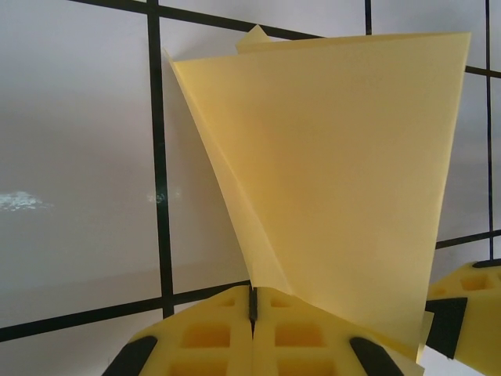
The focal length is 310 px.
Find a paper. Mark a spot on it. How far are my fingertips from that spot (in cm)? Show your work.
Where the fingertips would meet: at (253, 302), depth ≈ 9.4 cm
Paper: at (326, 133), depth ≈ 10.7 cm
Ahead = object depth − fingertip depth = 10.7 − 9.4 = 1.3 cm
Right of the fingertips ≈ 2.5 cm
Down from the fingertips ≈ -5.4 cm
Total distance = √(ahead² + right² + down²) = √(1.3² + 2.5² + (-5.4)²) = 6.1 cm
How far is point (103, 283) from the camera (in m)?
0.10
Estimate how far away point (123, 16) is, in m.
0.10
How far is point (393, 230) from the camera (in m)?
0.11
